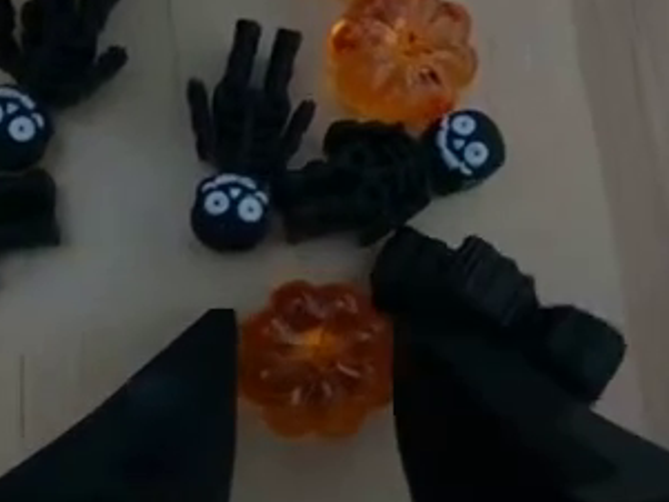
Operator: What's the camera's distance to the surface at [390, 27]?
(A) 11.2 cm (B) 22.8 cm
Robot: (A) 11.2 cm
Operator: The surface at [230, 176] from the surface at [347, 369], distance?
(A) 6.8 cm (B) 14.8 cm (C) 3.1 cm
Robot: (C) 3.1 cm
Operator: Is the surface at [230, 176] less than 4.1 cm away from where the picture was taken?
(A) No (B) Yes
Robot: (A) No
